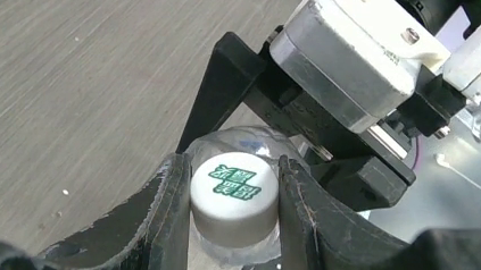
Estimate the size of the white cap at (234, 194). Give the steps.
Physical size ≈ 2.7 cm
Edges: (234, 152), (234, 247)
Apparent size = 247 - 152 = 95 px
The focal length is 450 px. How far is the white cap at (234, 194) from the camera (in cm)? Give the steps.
Distance from the camera = focal length · physical size / apparent size = 450 · 2.7 / 95 = 12.8 cm
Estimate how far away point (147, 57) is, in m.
0.527
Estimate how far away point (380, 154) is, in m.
0.187
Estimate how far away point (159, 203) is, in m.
0.097
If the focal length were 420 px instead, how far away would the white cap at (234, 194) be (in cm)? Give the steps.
Distance from the camera = focal length · physical size / apparent size = 420 · 2.7 / 95 = 11.9 cm
